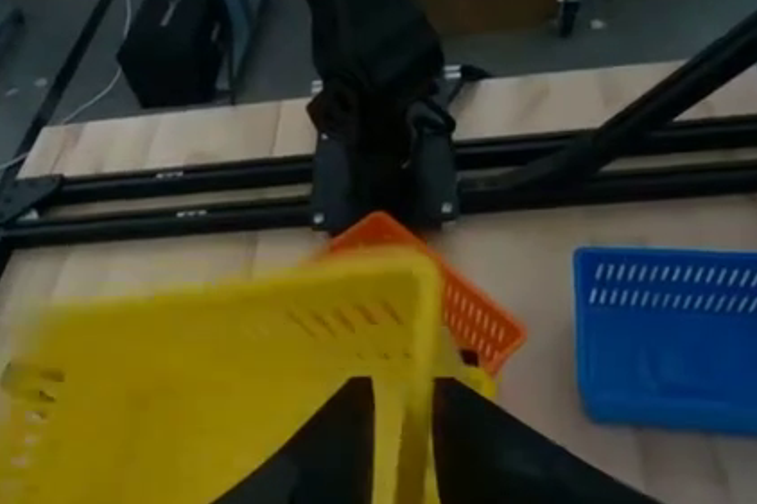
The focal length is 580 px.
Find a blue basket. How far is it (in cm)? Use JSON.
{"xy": [716, 345], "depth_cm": 39.5}
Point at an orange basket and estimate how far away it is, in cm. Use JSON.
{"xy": [488, 332], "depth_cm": 38.8}
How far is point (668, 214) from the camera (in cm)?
47.2
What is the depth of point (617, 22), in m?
2.039
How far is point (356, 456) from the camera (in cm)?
7.5
